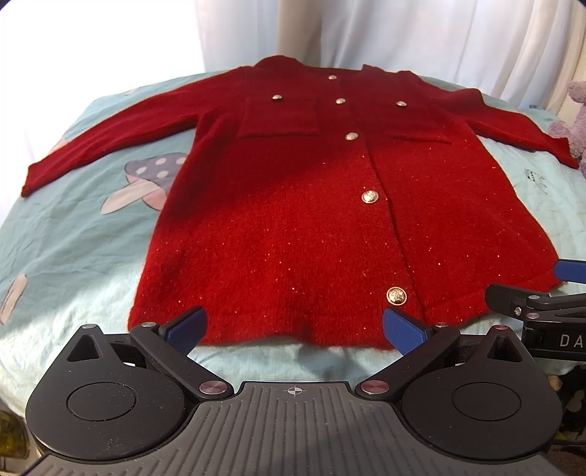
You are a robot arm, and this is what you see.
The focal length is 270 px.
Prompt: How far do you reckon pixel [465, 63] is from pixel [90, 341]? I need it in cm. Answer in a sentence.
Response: A straight line from pixel [465, 63] to pixel [90, 341] would be 81.7 centimetres long.

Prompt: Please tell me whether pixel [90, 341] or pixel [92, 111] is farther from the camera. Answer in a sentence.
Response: Of the two, pixel [90, 341] and pixel [92, 111], the farther is pixel [92, 111].

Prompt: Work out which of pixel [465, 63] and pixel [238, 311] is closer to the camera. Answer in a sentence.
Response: Out of pixel [465, 63] and pixel [238, 311], closest to the camera is pixel [238, 311].

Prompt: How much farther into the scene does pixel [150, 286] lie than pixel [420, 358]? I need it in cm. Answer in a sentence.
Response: Relative to the camera, pixel [150, 286] is deeper than pixel [420, 358] by 16.3 centimetres.

